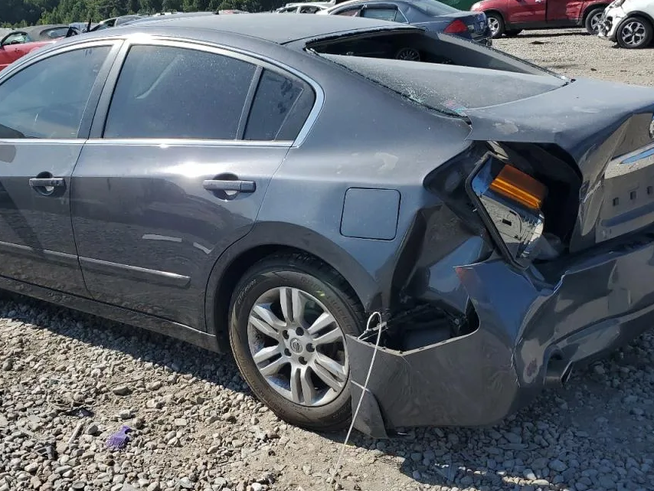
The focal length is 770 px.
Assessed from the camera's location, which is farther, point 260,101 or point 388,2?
point 388,2

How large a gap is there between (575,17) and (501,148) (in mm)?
22157

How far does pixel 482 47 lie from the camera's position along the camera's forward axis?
4246mm

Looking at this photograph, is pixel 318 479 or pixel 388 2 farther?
pixel 388 2

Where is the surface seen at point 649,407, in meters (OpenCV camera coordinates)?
(1.36, 0.69, 3.35)

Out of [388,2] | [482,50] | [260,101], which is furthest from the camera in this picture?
[388,2]

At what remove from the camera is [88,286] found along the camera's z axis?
3881 mm

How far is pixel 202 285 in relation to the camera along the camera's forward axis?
11.1 feet

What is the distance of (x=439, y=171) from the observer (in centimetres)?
273

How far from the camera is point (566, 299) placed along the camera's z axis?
9.15 ft

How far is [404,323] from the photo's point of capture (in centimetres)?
287

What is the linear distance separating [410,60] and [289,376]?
1.68m

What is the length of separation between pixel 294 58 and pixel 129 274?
1.30m

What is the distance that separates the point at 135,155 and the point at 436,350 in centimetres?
172

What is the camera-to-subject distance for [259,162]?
3.17 metres

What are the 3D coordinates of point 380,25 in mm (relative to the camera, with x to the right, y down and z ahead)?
(272, -1133, 3971)

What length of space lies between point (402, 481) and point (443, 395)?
41cm

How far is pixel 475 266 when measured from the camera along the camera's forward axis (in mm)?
2677

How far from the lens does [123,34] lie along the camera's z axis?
3.89 m

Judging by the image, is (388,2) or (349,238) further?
(388,2)

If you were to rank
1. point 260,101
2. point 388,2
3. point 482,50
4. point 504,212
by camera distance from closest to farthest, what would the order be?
point 504,212 < point 260,101 < point 482,50 < point 388,2

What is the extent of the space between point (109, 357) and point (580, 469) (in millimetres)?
2383

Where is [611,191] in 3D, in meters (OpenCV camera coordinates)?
(1.08, -0.21, 3.01)
